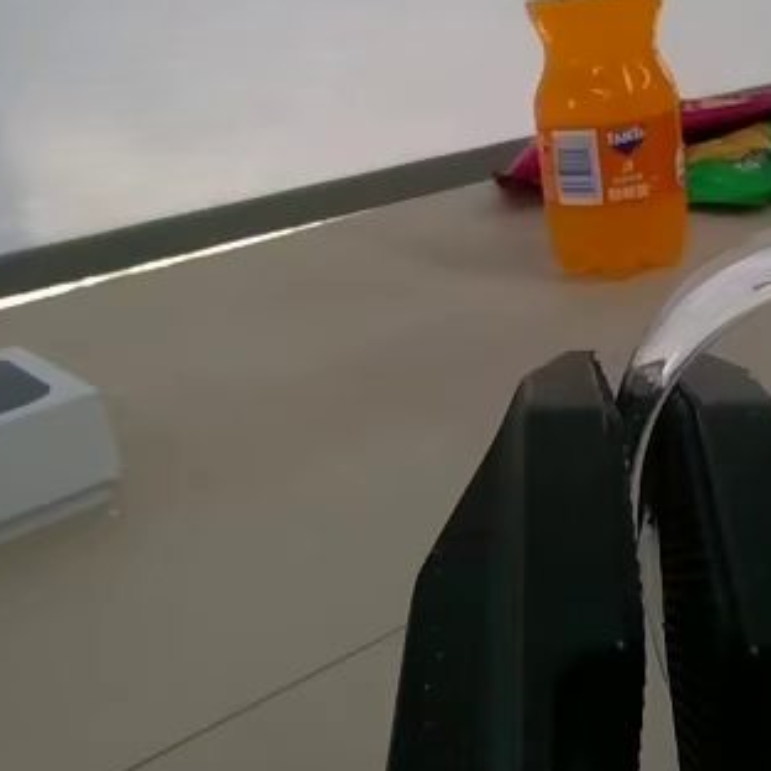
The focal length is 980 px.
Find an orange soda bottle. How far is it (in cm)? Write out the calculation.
Position in the image: (601, 82)
Edge pixels: (537, 84), (670, 74)
Size in the image = sqrt((670 - 537)^2 + (84 - 74)^2) = 133 px
Actual size: about 5.7 cm
Distance = focal length * actual size / size in the image = 980 * 5.7 / 133 = 42.0 cm
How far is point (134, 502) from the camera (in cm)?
28.8
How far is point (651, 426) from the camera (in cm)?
8.3
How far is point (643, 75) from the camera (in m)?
0.410
